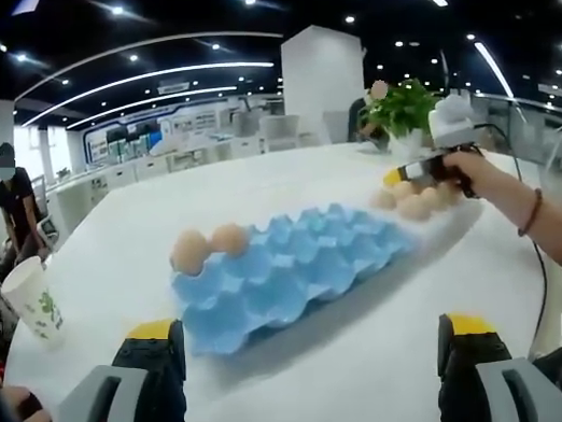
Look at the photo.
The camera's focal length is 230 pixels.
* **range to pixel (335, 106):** 3.326 m
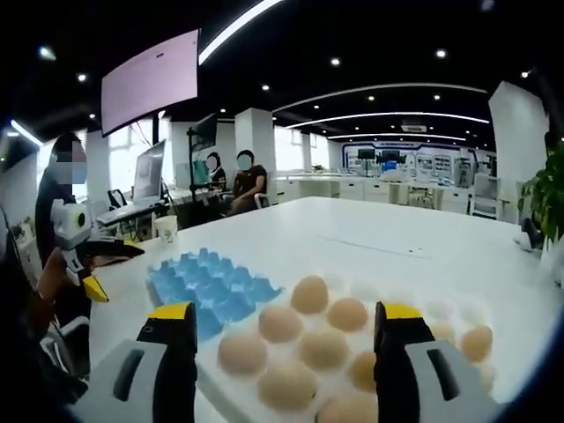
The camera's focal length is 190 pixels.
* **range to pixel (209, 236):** 0.561 m
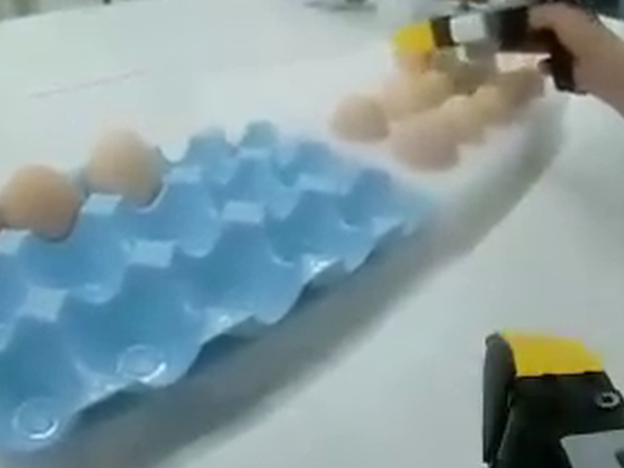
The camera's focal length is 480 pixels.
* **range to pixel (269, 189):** 0.251 m
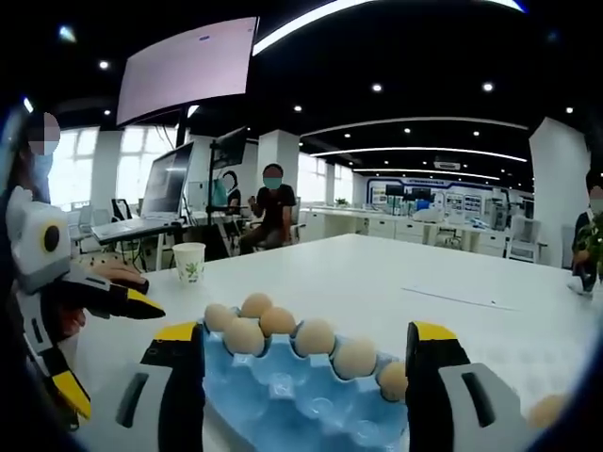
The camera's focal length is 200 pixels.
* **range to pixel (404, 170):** 5.490 m
